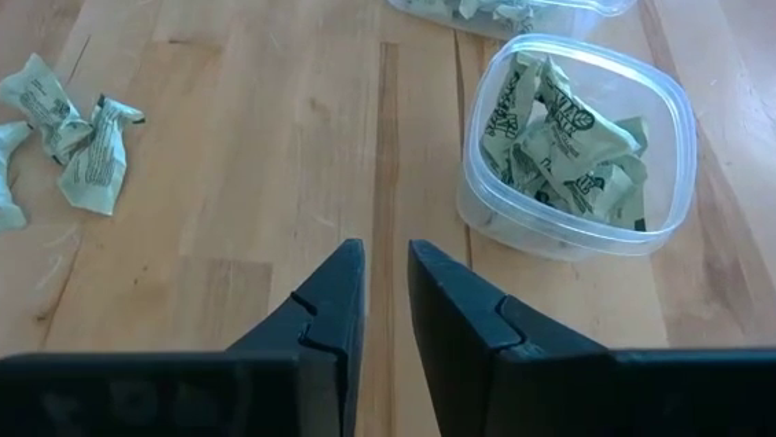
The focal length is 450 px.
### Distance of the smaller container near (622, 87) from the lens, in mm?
188 mm.

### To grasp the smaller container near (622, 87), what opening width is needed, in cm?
8.5 cm.

